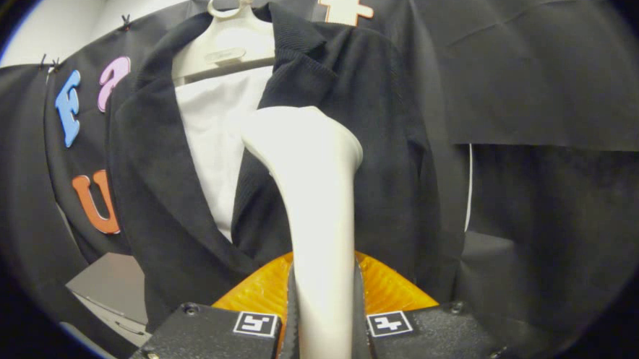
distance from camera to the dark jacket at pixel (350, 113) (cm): 22.1
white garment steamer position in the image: (311, 214)
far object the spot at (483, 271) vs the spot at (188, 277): spot at (483, 271)
